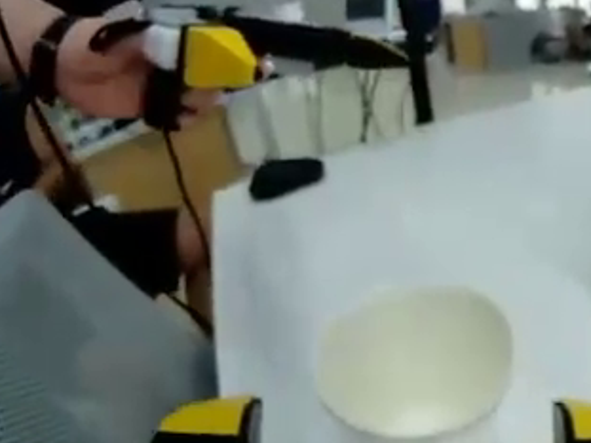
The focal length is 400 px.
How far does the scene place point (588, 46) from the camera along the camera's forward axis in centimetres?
366.9

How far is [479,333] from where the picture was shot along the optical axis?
0.382ft

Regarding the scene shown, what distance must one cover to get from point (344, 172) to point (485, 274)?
0.901ft

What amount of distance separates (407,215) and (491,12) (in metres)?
5.181

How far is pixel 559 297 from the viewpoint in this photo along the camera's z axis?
0.707 feet

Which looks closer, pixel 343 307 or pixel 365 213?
pixel 343 307

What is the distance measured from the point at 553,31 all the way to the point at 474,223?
17.093 ft

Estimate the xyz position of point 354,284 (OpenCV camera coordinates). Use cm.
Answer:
(4.4, 4.7, 29.9)

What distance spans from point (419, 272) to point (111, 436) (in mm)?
236

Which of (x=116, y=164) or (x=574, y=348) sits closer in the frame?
(x=574, y=348)

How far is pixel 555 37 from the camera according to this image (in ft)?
12.783

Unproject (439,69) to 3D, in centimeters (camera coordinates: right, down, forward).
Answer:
(185.4, -207.7, 490.8)

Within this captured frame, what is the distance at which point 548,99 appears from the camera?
1.920ft

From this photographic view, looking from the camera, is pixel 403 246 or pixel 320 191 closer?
pixel 403 246

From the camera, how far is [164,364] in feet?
0.843

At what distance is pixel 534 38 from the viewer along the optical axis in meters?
4.020

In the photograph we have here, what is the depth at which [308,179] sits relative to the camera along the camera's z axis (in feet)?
1.622
